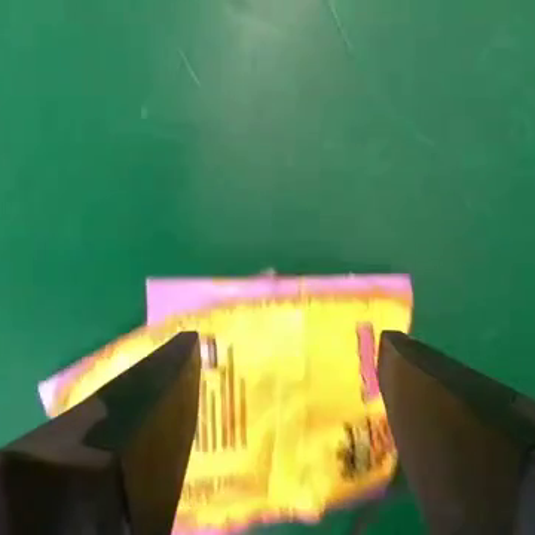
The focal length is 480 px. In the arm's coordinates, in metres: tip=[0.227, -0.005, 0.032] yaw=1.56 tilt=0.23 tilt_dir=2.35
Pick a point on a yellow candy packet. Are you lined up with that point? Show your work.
Yellow candy packet: at (271, 390)
Where the gripper would land: (271, 320)
Gap right in the image ~ 0.000 m
Gap up in the image ~ -0.021 m
Image right, in the arm's axes = (cos(yaw), sin(yaw)) = (cos(1.56), sin(1.56)) = (0.011, 1.000)
Image up, in the arm's axes = (-sin(yaw), cos(yaw)) = (-1.000, 0.011)
Move = gap right * image right + gap up * image up = 0.000 * (0.011, 1.000) + (-0.021) * (-1.000, 0.011) = (0.021, 0.000) m
New position = tip + move = (0.227, -0.005) + (0.021, 0.000) = (0.248, -0.005) m
Distance to move = sqrt(0.021**2 + 0.000**2) = 0.021 m
Lined up (within 0.02 m)? 0.021 >= 0.02, so no
